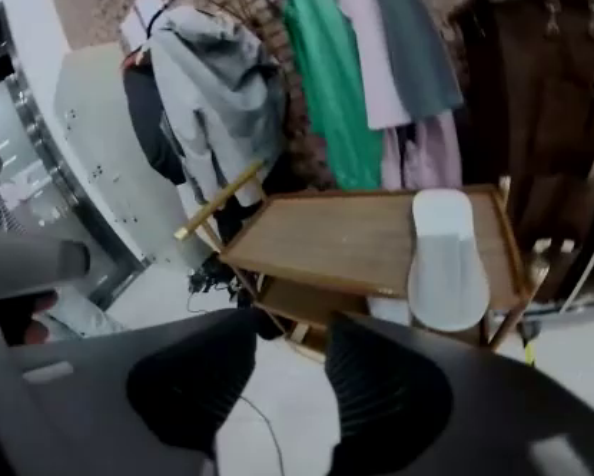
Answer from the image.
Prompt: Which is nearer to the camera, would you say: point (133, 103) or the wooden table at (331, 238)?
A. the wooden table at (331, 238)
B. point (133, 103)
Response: A

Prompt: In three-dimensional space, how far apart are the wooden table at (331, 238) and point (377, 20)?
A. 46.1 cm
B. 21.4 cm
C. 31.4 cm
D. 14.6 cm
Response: A

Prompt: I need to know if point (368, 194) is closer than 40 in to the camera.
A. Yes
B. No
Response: A

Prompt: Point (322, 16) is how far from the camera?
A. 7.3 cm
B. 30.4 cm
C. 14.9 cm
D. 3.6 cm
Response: B

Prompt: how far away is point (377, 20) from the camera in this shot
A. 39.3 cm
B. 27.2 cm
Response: B

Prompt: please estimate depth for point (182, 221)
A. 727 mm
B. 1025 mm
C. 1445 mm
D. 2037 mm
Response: C

